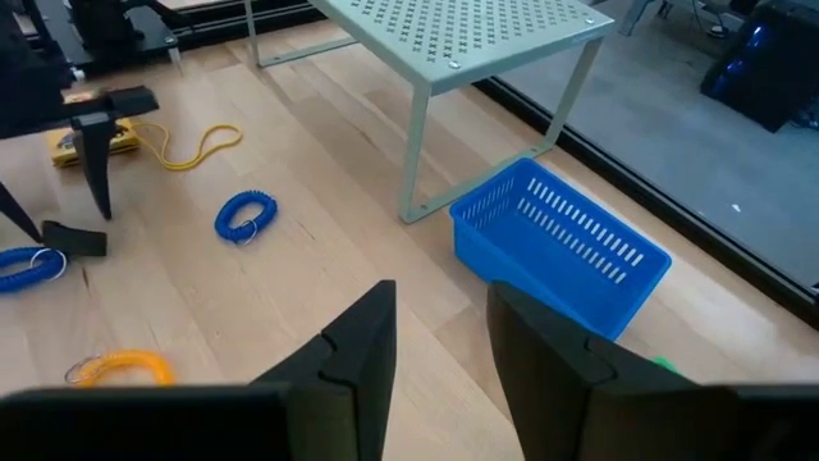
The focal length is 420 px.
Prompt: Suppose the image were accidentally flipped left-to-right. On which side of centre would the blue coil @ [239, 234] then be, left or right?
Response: right

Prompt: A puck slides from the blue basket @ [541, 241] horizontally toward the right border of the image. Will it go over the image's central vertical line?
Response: no

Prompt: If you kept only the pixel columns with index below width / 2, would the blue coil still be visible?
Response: yes

